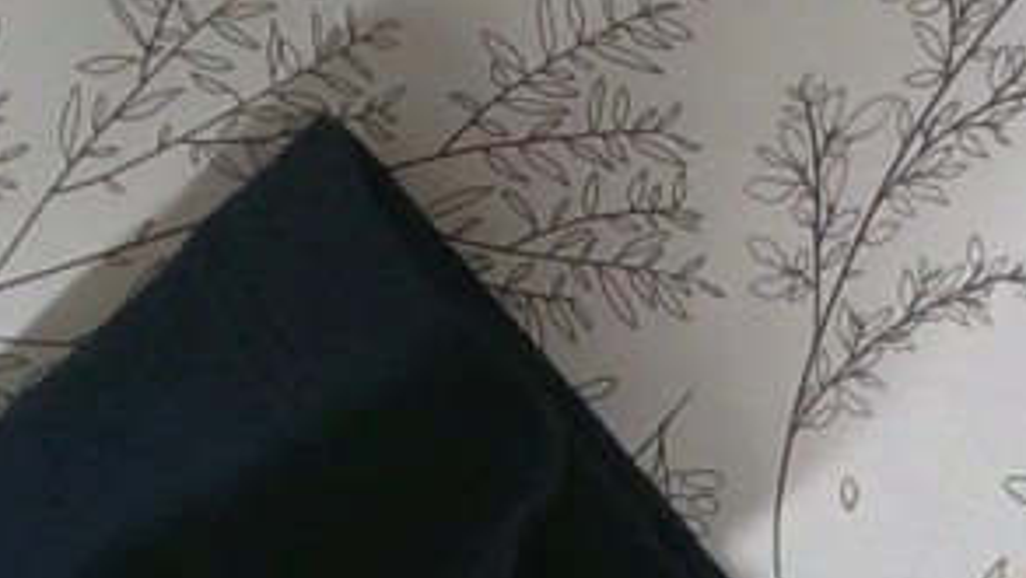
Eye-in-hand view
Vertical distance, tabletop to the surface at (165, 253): 0 millimetres
